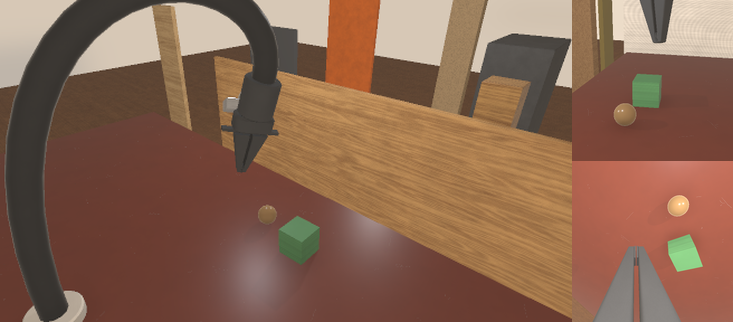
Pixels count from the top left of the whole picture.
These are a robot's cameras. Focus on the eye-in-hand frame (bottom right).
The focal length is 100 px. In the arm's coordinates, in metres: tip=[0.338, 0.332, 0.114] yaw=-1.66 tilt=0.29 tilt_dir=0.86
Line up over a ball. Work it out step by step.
Ball: at (678, 205)
Going straight down, the gripper lands at: (650, 212)
Offset right in the picture ≈ 0.056 m
Offset up in the picture ≈ 0.028 m
Picture right, in the arm's axes = (cos(yaw), sin(yaw)) = (cos(-1.66), sin(-1.66)) = (-0.089, -0.996)
Picture up, in the arm's axes = (-sin(yaw), cos(yaw)) = (0.996, -0.089)
Move = offset right * picture right + offset up * picture up = 0.056 * (-0.089, -0.996) + 0.028 * (0.996, -0.089) = (0.023, -0.058) m
New position = tip + move = (0.338, 0.332) + (0.023, -0.058) = (0.361, 0.274) m
Distance to move = sqrt(0.023^2 + (-0.058)^2) = 0.062 m
Lined up already (within 0.02 m)? 0.062 >= 0.02, so no
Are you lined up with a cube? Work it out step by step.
Cube: at (684, 253)
Going straight down, the gripper lands at: (650, 212)
Offset right in the picture ≈ 0.086 m
Offset up in the picture ≈ -0.073 m
Picture right, in the arm's axes = (cos(yaw), sin(yaw)) = (cos(-1.66), sin(-1.66)) = (-0.089, -0.996)
Picture up, in the arm's axes = (-sin(yaw), cos(yaw)) = (0.996, -0.089)
Move = offset right * picture right + offset up * picture up = 0.086 * (-0.089, -0.996) + (-0.073) * (0.996, -0.089) = (-0.080, -0.079) m
New position = tip + move = (0.338, 0.332) + (-0.080, -0.079) = (0.258, 0.253) m
Distance to move = sqrt((-0.080)^2 + (-0.079)^2) = 0.112 m
Lined up (within 0.02 m)? 0.112 >= 0.02, so no
